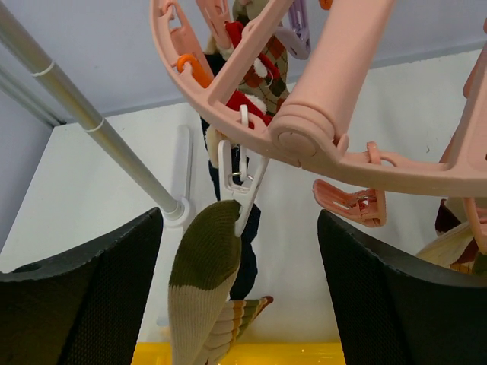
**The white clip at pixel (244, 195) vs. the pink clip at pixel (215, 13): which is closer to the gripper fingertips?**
white clip

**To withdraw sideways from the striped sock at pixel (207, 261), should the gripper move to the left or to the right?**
right

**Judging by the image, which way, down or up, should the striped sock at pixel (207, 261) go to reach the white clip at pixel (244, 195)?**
up

